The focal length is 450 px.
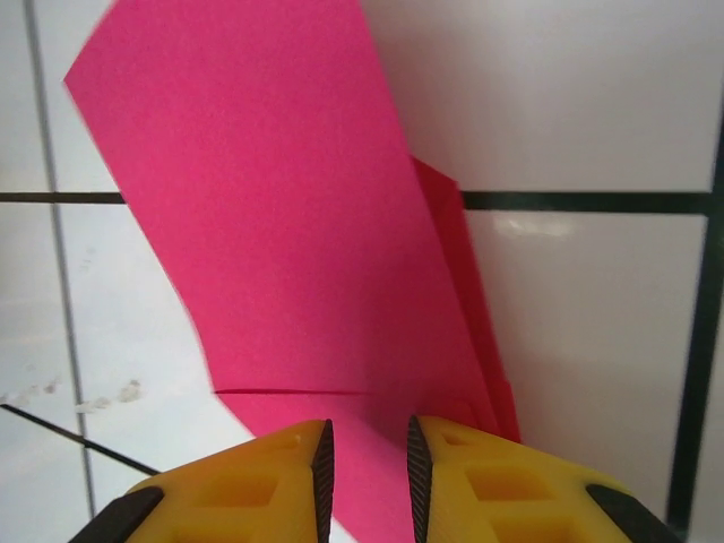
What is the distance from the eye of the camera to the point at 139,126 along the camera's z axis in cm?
11.4

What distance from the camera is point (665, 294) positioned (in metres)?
0.079

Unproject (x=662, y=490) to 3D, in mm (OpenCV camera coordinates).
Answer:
(57, 41, 84)

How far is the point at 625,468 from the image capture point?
0.285 ft

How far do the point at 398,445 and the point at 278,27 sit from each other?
94mm

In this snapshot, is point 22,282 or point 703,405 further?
point 22,282

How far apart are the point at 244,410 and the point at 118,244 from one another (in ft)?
0.240

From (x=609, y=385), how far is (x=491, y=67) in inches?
2.59

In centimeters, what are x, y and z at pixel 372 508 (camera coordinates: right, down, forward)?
(0.3, 5.9, 11.3)

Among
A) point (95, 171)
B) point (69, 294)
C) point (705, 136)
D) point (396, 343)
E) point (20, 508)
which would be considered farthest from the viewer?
point (20, 508)

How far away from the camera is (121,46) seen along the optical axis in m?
0.103

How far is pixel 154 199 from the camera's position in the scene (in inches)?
4.79

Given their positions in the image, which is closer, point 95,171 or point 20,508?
point 95,171

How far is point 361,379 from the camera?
0.339ft

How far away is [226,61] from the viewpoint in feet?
0.317

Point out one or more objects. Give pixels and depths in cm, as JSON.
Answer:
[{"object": "sheet", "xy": [294, 226], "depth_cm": 10.3}, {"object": "table", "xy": [566, 102], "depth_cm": 8.2}]

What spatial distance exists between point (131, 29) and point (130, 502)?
0.317ft

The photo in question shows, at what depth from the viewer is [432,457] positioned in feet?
0.235
